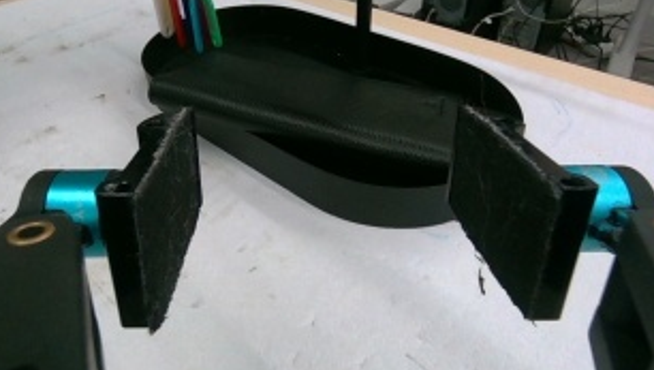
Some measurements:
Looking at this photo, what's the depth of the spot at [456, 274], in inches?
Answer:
Around 9.2 inches.
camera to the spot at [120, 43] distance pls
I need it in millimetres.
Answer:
Around 433 millimetres.
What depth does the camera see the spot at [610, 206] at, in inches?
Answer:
Around 3.4 inches.
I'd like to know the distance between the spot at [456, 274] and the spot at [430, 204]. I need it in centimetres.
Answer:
Around 3.7 centimetres.
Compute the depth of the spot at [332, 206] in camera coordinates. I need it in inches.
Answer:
Around 10.2 inches.
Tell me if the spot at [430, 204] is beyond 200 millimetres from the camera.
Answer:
Yes.
